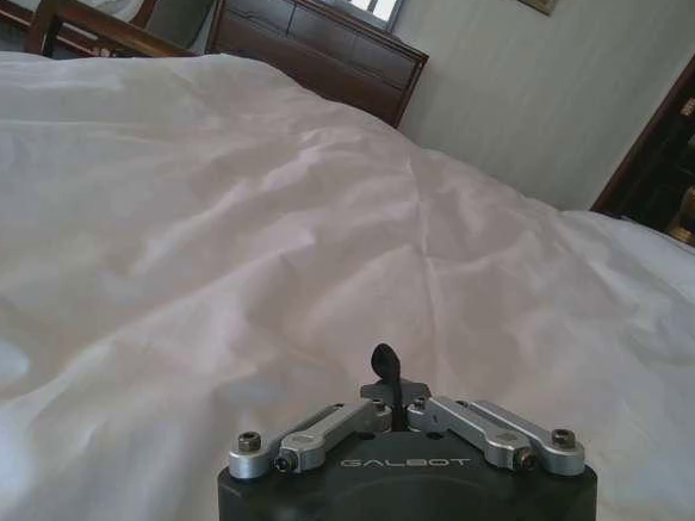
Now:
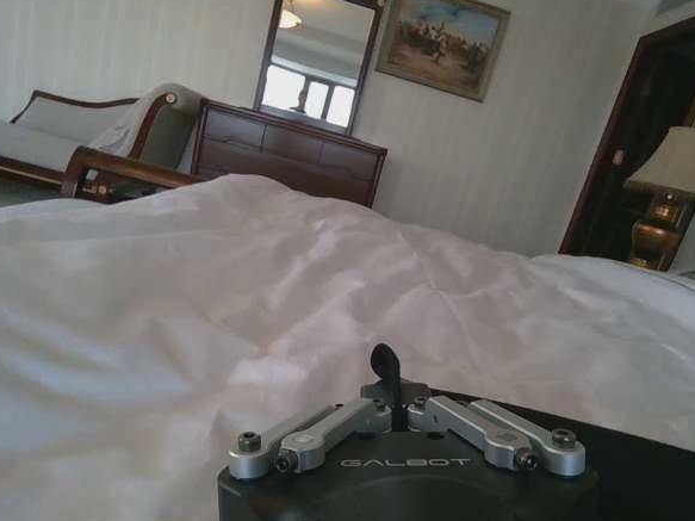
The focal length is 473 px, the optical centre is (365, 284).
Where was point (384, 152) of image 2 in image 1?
[424, 58]
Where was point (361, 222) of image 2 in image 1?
[364, 140]
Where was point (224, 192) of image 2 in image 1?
[197, 73]
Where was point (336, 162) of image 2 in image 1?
[369, 63]
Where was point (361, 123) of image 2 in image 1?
[406, 19]
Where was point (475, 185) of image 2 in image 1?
[519, 114]
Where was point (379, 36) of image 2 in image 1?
out of view
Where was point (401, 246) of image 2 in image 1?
[401, 180]
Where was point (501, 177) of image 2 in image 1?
[550, 109]
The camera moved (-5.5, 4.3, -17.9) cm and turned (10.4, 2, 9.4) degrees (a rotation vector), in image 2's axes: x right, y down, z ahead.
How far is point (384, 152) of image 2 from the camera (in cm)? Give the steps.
Same point in image 1: (424, 58)
Lens distortion: small
Without the rotation = (424, 58) rotated by (-10.4, -2, -9.4) degrees = (376, 151)
Parallax in x = 376 − 384 = -8 px, too small to triangulate
Depth ≈ 294.6 cm
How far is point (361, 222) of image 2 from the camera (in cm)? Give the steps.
Same point in image 1: (364, 140)
Lens distortion: small
Without the rotation = (364, 140) rotated by (-10.4, -2, -9.4) degrees = (332, 233)
Parallax in x = 332 − 361 = -29 px
Pixels from centre = 332 − 365 = -33 px
Depth = (focal length × move right − pixels from centre × move ahead) ÷ parallax = (473 × (-5.5) − (-33) × (-17.9)) ÷ (-29) = (-2601.5 − 590.7) ÷ (-29) = -3192.2 ÷ (-29) = 110.1 cm
